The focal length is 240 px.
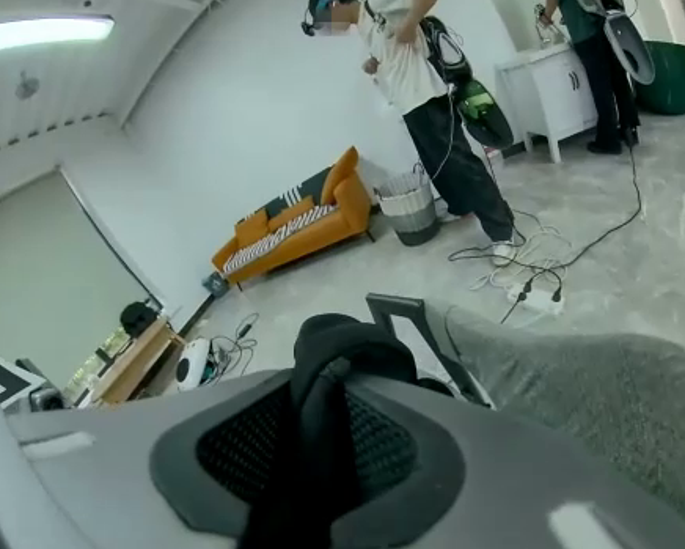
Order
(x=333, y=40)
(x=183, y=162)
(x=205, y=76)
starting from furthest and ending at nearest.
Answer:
(x=183, y=162), (x=205, y=76), (x=333, y=40)

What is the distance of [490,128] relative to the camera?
0.94m

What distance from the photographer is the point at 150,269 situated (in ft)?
7.50

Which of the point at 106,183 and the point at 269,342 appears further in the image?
the point at 106,183

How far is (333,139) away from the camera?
2.03 metres

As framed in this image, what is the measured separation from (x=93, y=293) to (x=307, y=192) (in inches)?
104.07

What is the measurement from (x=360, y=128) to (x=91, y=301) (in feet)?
10.91

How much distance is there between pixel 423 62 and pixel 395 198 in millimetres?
748

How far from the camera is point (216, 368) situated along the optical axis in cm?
155.0

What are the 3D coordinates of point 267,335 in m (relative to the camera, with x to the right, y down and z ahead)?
(-0.537, 0.456, 1.666)

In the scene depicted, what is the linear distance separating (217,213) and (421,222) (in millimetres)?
2507

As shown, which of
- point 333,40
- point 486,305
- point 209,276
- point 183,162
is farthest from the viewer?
point 209,276

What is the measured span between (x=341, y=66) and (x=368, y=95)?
34.5cm

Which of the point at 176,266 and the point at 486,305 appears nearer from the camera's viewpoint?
the point at 486,305

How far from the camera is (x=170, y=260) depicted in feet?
8.38

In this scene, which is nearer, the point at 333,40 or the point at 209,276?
the point at 333,40

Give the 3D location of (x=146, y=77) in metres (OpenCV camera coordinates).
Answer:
(-2.146, -2.203, 1.606)

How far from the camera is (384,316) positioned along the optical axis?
42.8 centimetres

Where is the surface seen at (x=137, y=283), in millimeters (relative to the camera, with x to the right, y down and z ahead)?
(-2482, 165, 2291)

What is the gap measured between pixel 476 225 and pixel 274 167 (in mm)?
1972

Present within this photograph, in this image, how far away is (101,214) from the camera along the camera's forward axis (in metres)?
1.81

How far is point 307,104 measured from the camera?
1865mm

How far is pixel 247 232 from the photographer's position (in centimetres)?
260.6
